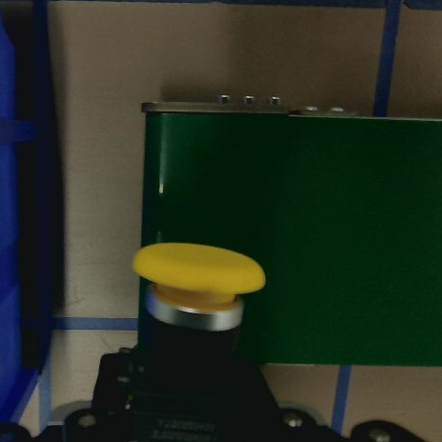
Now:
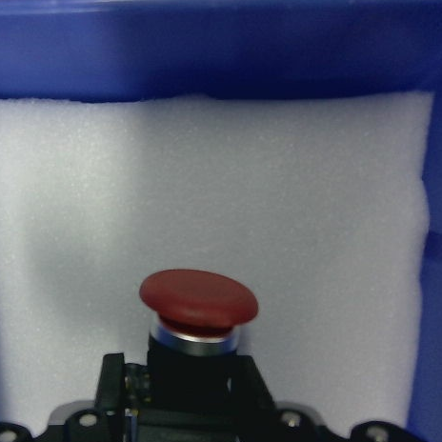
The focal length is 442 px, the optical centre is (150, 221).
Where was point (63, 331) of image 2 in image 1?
out of view
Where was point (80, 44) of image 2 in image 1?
out of view
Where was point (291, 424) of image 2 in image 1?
on the gripper
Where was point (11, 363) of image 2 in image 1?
out of view
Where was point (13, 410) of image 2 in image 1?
out of view
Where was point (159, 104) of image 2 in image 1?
out of view
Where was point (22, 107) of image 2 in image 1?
out of view
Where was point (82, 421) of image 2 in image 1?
on the gripper
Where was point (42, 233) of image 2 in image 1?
out of view
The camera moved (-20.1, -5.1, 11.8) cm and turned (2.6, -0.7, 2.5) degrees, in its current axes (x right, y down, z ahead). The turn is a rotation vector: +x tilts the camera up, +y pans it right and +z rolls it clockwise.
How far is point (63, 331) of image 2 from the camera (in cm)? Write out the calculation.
Same point in image 1: out of view, so can't triangulate
Depth ≈ 17.8 cm
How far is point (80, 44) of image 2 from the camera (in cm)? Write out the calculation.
Same point in image 1: out of view, so can't triangulate
Depth ≈ 13.9 cm
